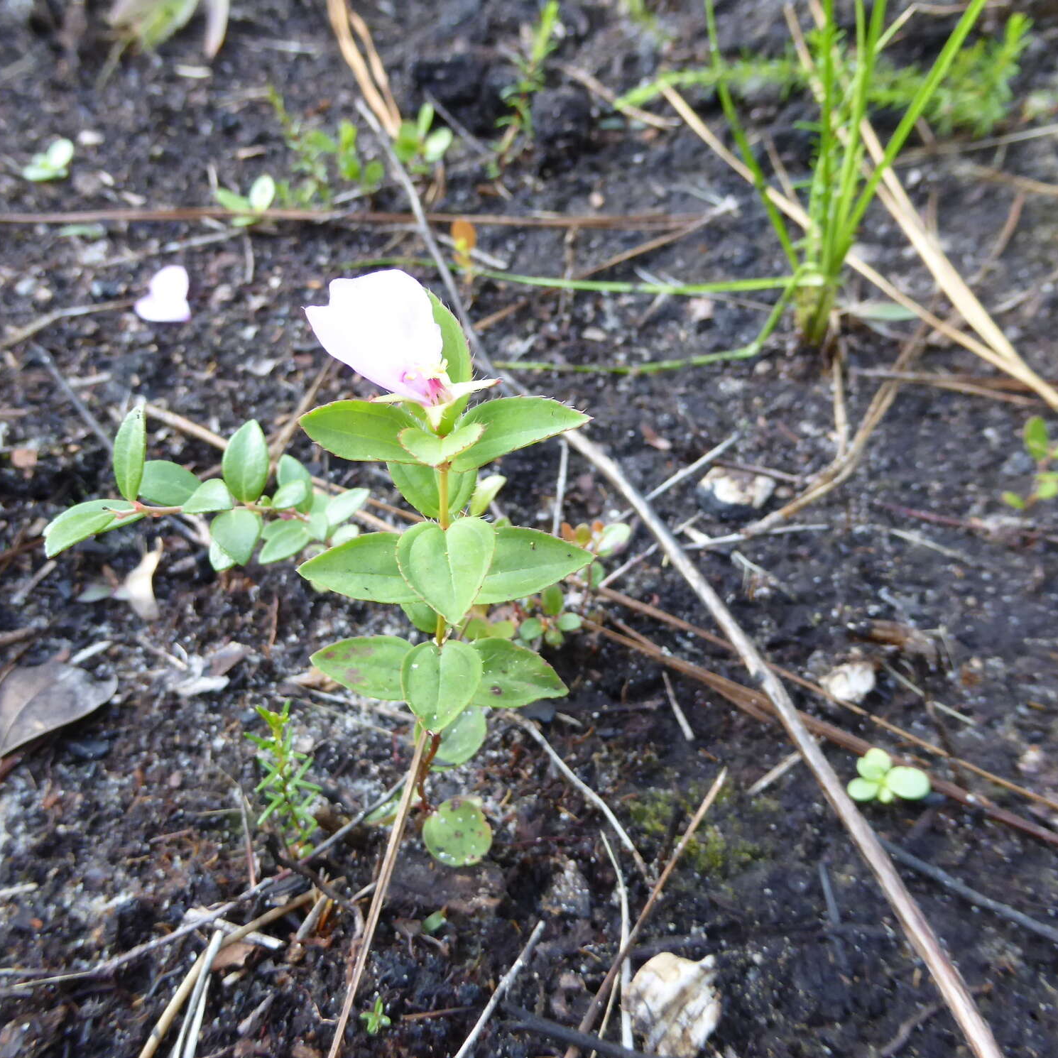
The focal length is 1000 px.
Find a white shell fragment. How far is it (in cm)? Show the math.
Pixel: (674, 1004)
Edges: (672, 954), (675, 1056)
Apparent span = sqrt((675 - 672)^2 + (1056 - 954)^2) = 102 px
True span ≈ 1.5 cm
Depth = focal length * true span / apparent span = 1000 * 1.5 / 102 = 14.7 cm
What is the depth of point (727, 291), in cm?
24.2
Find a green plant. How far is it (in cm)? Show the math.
Pixel: (443, 540)
Edges: (399, 274), (473, 858)
Apparent span = sqrt((473 - 399)^2 + (858 - 274)^2) = 589 px
True span ≈ 7.7 cm
Depth = focal length * true span / apparent span = 1000 * 7.7 / 589 = 13.1 cm
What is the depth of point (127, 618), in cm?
19.1
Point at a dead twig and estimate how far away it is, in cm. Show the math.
Pixel: (581, 787)
Edges: (515, 713), (647, 875)
Apparent span = sqrt((647 - 515)^2 + (875 - 713)^2) = 209 px
True span ≈ 3.5 cm
Depth = focal length * true span / apparent span = 1000 * 3.5 / 209 = 16.7 cm
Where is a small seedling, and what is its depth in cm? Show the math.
Pixel: (217, 499)
Edges: (60, 513), (357, 508)
Apparent span = sqrt((357 - 60)^2 + (513 - 508)^2) = 297 px
True span ≈ 4.6 cm
Depth = focal length * true span / apparent span = 1000 * 4.6 / 297 = 15.5 cm
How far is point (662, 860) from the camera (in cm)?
16.1
